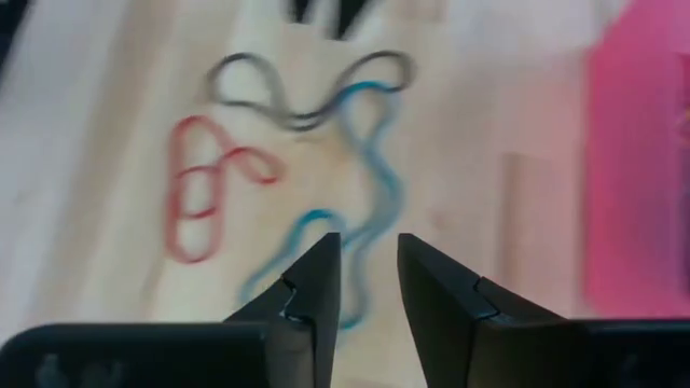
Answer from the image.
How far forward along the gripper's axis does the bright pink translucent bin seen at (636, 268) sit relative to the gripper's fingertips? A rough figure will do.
~1 inch.
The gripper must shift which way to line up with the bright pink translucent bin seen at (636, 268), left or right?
Right.
